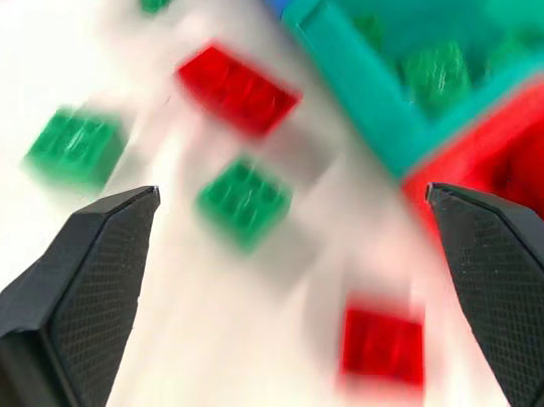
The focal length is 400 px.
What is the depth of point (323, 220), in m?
0.198
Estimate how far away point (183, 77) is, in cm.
21.5
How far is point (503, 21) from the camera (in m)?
0.284
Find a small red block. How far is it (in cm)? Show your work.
Location: (382, 347)
Edge pixels: (342, 338), (423, 354)
Span in pixels = √((423 − 342)² + (354 − 338)²) = 83 px
Actual span ≈ 3.3 cm
Distance = focal length × actual span / span in pixels = 400 × 3.3 / 83 = 15.9 cm
